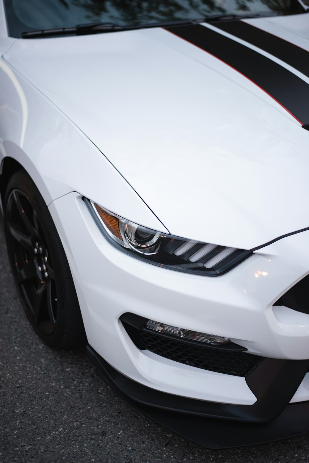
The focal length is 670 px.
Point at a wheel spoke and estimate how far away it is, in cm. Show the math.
Pixel: (24, 216)
Edges: (13, 192), (34, 237)
Size in pixels = sqrt((34 - 13)^2 + (237 - 192)^2) = 50 px
Physical size: about 17.5 cm
Distance = focal length * physical size / size in pixels = 670 * 17.5 / 50 = 234.5 cm
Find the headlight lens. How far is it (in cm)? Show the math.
Pixel: (165, 245)
Edges: (88, 208), (236, 265)
Size in pixels = sqrt((236 - 88)^2 + (265 - 208)^2) = 159 px
Physical size: about 44.8 cm
Distance = focal length * physical size / size in pixels = 670 * 44.8 / 159 = 188.8 cm
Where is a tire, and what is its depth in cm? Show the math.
Pixel: (40, 265)
Edges: (14, 174), (65, 347)
Size in pixels = sqrt((65 - 14)^2 + (347 - 174)^2) = 180 px
Physical size: about 63.2 cm
Distance = focal length * physical size / size in pixels = 670 * 63.2 / 180 = 235.2 cm
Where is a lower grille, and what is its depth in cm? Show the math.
Pixel: (194, 353)
Edges: (126, 331), (254, 368)
Size in pixels = sqrt((254 - 126)^2 + (368 - 331)^2) = 133 px
Physical size: about 39.2 cm
Distance = focal length * physical size / size in pixels = 670 * 39.2 / 133 = 197.5 cm
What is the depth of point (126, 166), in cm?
197.6
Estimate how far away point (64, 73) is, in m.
2.327
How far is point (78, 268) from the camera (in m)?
2.020
